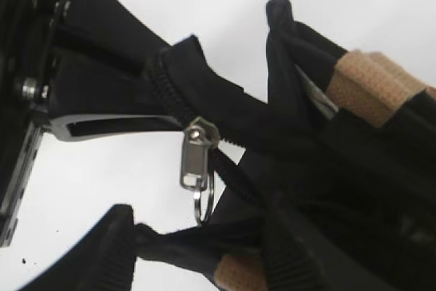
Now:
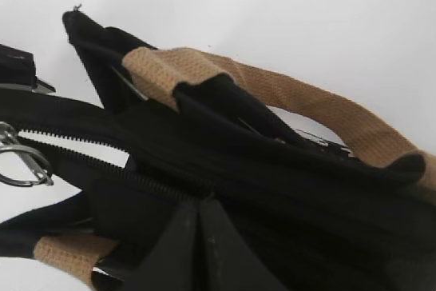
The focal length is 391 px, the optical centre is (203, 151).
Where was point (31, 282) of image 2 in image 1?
hidden
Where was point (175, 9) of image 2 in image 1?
[309, 6]
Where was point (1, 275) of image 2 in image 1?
hidden
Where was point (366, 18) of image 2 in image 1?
out of view
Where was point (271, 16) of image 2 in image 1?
[422, 25]
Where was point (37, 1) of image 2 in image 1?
out of view
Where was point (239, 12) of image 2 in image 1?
[383, 16]
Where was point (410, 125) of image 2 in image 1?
out of view
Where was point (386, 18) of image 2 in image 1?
out of view
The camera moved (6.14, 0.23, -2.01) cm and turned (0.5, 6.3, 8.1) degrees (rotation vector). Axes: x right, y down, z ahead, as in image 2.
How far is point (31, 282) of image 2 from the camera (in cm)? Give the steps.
In image 1: hidden, so can't triangulate
Estimated depth ≈ 35.1 cm
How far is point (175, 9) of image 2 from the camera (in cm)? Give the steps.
In image 1: (309, 6)
Lens distortion: small
Corrected for the turn = (309, 6) rotated by (-0.5, -6.3, -8.1) degrees = (243, 3)
Disparity in x = 243 - 175 = 68 px
Pixels from centre = 243 - 203 = 40 px
Depth = (focal length × move right - pixels from centre × move ahead) / disparity = (391 × 6.14 - 40 × (-2.01)) / 68 = (2400.74 - (-80.4)) / 68 = 2481.14 / 68 = 36.5 cm
